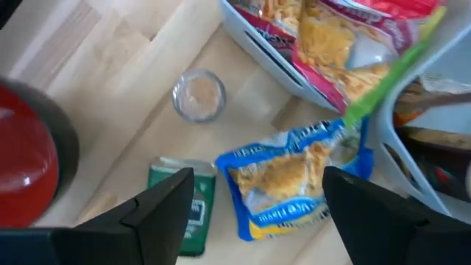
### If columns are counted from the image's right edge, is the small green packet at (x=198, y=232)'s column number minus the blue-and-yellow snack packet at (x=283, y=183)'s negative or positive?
positive

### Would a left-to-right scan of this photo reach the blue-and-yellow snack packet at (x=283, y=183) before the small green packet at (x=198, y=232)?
no

